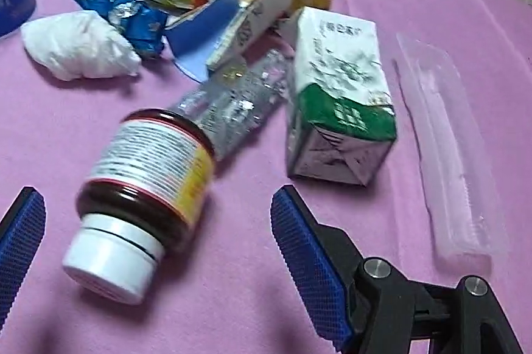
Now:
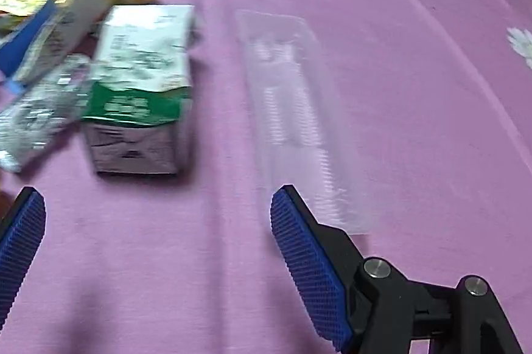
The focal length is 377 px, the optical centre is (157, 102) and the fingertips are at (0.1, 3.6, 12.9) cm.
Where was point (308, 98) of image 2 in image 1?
[452, 129]
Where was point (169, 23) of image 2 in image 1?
[357, 35]
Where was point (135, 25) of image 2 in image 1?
[324, 30]
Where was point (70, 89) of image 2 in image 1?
[267, 84]
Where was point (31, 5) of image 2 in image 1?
out of view
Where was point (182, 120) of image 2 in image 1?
[395, 137]
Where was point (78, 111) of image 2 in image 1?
[270, 108]
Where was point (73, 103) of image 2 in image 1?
[268, 99]
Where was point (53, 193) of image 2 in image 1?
[248, 190]
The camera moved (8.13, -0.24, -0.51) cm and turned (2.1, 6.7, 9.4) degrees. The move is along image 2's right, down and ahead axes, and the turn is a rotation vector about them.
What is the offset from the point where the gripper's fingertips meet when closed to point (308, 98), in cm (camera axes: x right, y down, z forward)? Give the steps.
In image 1: (452, 129)
Lens distortion: too large to triangulate
Estimated depth ≈ 22.6 cm
Right of the camera ≈ 9.6 cm
Down from the camera ≈ -0.2 cm
Offset = (right, down, depth) - fingertips = (9.6, -0.2, 22.6) - (0.1, 3.6, 12.9) = (9.5, -3.8, 9.7) cm
If I closed now, would that point be between the fingertips? no
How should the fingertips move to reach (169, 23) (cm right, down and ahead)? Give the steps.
In image 1: (357, 35)
Lens distortion: too large to triangulate
Estimated depth ≈ 21.7 cm
Right of the camera = (x - centre x) · depth / focal length = (169 - 157) · 21.7 / 377 = 0.7 cm
Down from the camera = (y - centre y) · depth / focal length = (23 - 102) · 21.7 / 377 = -4.5 cm
Offset = (right, down, depth) - fingertips = (0.7, -4.5, 21.7) - (0.1, 3.6, 12.9) = (0.6, -8.1, 8.8) cm
If I closed now, would that point be between the fingertips? no
